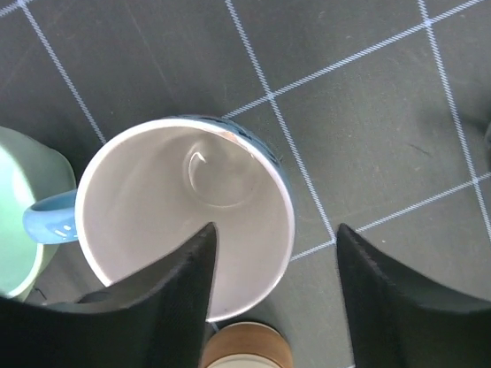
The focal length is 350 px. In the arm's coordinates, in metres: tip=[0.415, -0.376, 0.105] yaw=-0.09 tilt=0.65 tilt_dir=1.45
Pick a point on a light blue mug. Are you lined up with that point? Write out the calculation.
Light blue mug: at (175, 174)
Where the gripper would land if it went straight down: (276, 232)
Offset right in the image ≈ -0.063 m
Offset up in the image ≈ 0.010 m
Image right, in the arm's axes = (cos(yaw), sin(yaw)) = (cos(-0.09), sin(-0.09)) = (0.996, -0.090)
Image up, in the arm's axes = (-sin(yaw), cos(yaw)) = (0.090, 0.996)
Move = offset right × image right + offset up × image up = -0.063 × (0.996, -0.090) + 0.010 × (0.090, 0.996) = (-0.062, 0.016) m
New position = tip + move = (0.415, -0.376) + (-0.062, 0.016) = (0.353, -0.360) m
Distance to move = √((-0.062)² + 0.016²) = 0.064 m
Lined up (within 0.02 m)? 0.064 ≥ 0.02, so no
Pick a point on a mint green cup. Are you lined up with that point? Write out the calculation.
Mint green cup: at (36, 172)
Where the gripper would land if it went straight down: (276, 232)
Offset right in the image ≈ -0.117 m
Offset up in the image ≈ 0.021 m
Image right, in the arm's axes = (cos(yaw), sin(yaw)) = (cos(-0.09), sin(-0.09)) = (0.996, -0.090)
Image up, in the arm's axes = (-sin(yaw), cos(yaw)) = (0.090, 0.996)
Move = offset right × image right + offset up × image up = -0.117 × (0.996, -0.090) + 0.021 × (0.090, 0.996) = (-0.115, 0.031) m
New position = tip + move = (0.415, -0.376) + (-0.115, 0.031) = (0.300, -0.345) m
Distance to move = √((-0.115)² + 0.031²) = 0.119 m
Lined up (within 0.02 m)? 0.119 ≥ 0.02, so no
